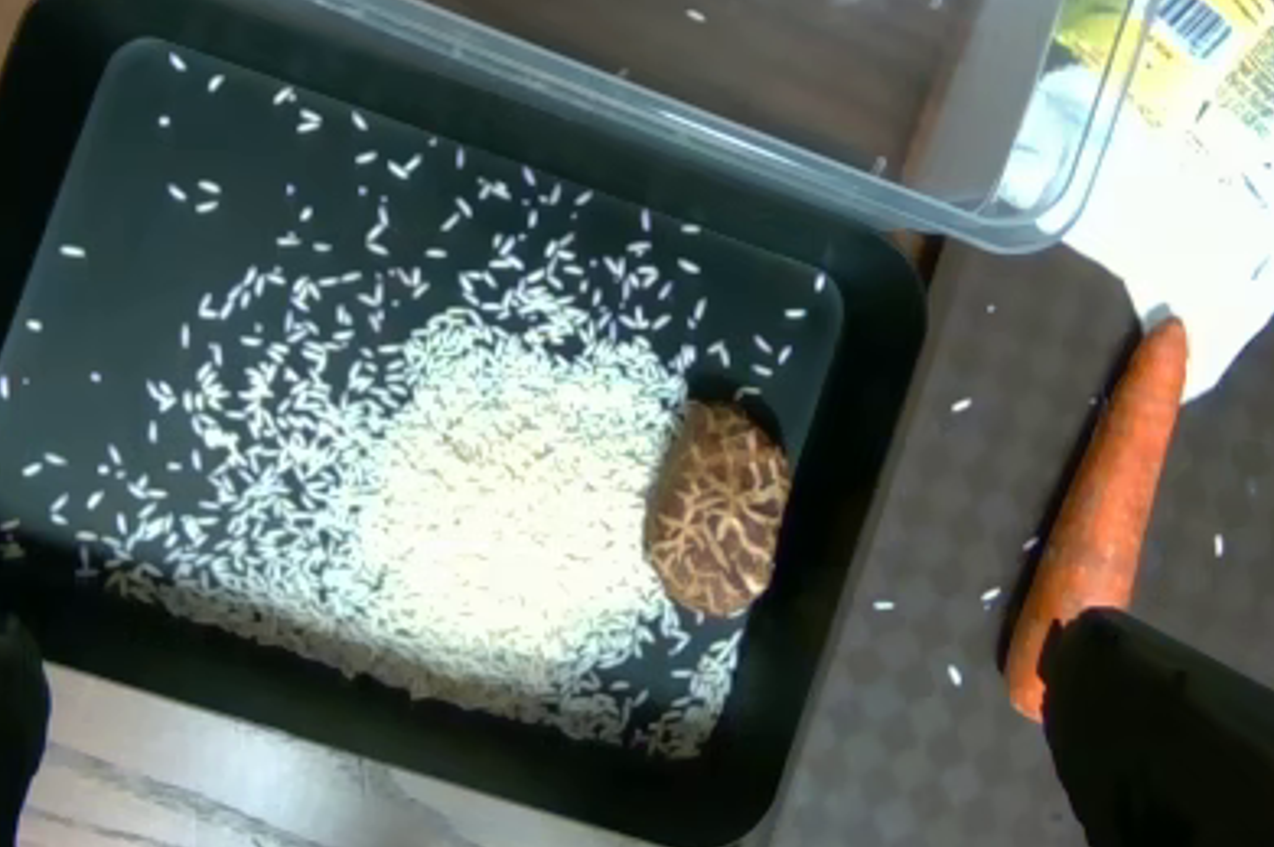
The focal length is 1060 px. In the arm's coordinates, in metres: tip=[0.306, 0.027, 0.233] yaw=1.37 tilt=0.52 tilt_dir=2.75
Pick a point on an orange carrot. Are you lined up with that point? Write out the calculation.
Orange carrot: pixel (1102, 522)
Where the gripper would land: (466, 439)
Offset right in the image ≈ 0.200 m
Offset up in the image ≈ -0.025 m
Image right, in the arm's axes = (cos(yaw), sin(yaw)) = (cos(1.37), sin(1.37)) = (0.199, 0.980)
Image up, in the arm's axes = (-sin(yaw), cos(yaw)) = (-0.980, 0.199)
Move = offset right × image right + offset up × image up = 0.200 × (0.199, 0.980) + (-0.025) × (-0.980, 0.199) = (0.064, 0.191) m
Goal = tip + move = (0.306, 0.027) + (0.064, 0.191) = (0.370, 0.218) m
Distance to move = √(0.064² + 0.191²) = 0.201 m
Lined up (within 0.02 m)? 0.201 ≥ 0.02, so no
